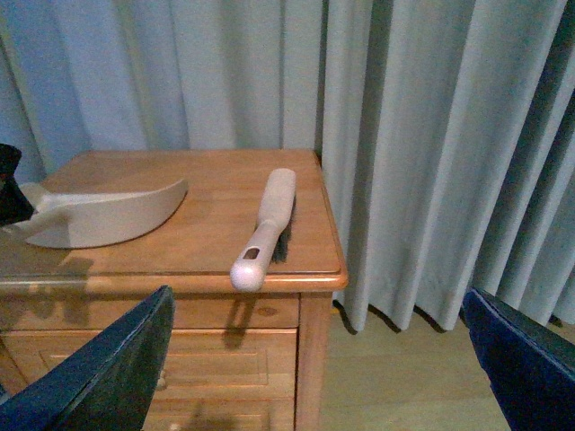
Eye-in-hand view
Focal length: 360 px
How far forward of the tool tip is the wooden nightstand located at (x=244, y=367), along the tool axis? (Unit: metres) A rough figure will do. 0.24
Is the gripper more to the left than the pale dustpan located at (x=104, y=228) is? No.
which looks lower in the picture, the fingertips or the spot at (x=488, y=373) The spot at (x=488, y=373).
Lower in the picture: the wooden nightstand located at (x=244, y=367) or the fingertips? The wooden nightstand located at (x=244, y=367).
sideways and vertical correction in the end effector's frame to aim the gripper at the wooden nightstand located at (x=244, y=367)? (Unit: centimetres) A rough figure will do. left: 7; down: 34
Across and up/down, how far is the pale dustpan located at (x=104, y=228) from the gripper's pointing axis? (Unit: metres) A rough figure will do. left: 0.23; down: 0.16
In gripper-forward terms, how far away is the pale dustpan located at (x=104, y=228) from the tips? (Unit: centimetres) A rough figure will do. 29
